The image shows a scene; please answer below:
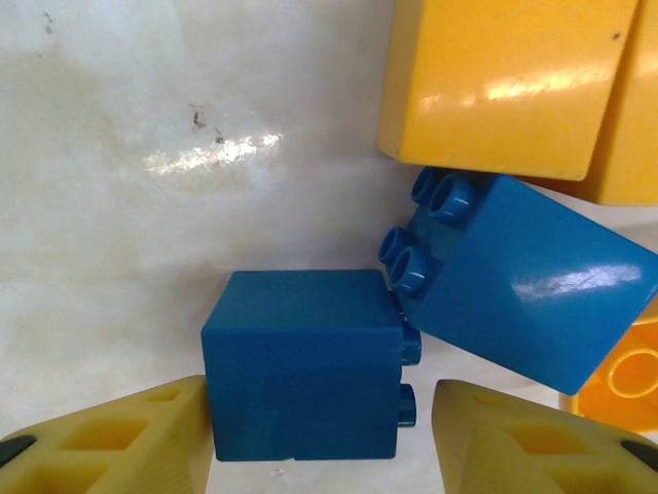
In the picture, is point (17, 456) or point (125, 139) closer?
point (17, 456)

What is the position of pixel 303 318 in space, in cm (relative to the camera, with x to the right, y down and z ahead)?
(-0.4, 1.4, 8.0)

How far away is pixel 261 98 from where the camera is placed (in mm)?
93

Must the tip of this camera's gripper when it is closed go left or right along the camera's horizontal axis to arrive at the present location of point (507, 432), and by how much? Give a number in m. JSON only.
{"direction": "right", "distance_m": 0.031}

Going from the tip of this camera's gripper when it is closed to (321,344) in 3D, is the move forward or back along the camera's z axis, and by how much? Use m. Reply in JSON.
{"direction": "back", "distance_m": 0.017}

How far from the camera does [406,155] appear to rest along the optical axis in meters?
0.067

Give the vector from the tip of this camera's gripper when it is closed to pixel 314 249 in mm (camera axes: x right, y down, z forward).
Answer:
(-3, -34, 10)

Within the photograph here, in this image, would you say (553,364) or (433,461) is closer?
(553,364)

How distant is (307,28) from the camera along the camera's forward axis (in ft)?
0.289

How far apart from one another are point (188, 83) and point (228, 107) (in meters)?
0.010

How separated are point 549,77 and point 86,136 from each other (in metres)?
0.097

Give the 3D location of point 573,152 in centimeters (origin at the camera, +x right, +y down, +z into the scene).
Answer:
(4.1, -1.6, 6.6)

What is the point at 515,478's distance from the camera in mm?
56

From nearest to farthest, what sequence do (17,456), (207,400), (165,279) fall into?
(17,456)
(207,400)
(165,279)

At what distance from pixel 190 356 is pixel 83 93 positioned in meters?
0.071

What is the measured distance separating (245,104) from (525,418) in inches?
3.40

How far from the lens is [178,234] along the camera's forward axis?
102mm

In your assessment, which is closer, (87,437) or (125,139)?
(87,437)

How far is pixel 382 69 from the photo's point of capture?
0.091 meters

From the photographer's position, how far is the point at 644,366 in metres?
0.092

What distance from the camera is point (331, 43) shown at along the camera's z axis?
0.293 ft

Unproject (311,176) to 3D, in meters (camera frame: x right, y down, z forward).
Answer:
(-0.003, -0.018, 0.098)

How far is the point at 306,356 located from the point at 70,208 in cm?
7.1

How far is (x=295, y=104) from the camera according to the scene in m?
0.093

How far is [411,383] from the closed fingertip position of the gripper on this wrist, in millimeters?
34

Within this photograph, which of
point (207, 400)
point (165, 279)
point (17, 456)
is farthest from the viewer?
point (165, 279)

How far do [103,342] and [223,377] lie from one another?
5.3 centimetres
